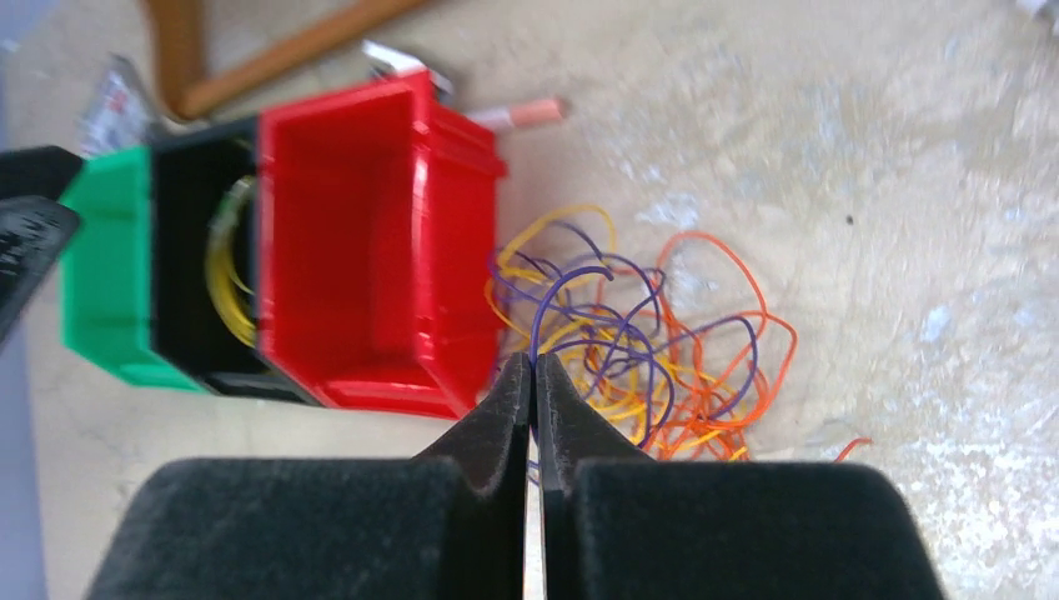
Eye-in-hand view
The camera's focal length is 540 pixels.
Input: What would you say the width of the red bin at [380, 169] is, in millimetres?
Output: The real-world width of the red bin at [380, 169] is close to 132 mm.
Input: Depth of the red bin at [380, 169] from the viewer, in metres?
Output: Measured from the camera, the red bin at [380, 169] is 0.368 m away.
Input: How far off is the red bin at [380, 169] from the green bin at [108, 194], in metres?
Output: Measured in 3D, the distance from the green bin at [108, 194] to the red bin at [380, 169] is 0.232 m.
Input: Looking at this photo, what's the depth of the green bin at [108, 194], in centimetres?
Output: The depth of the green bin at [108, 194] is 41.6 cm.
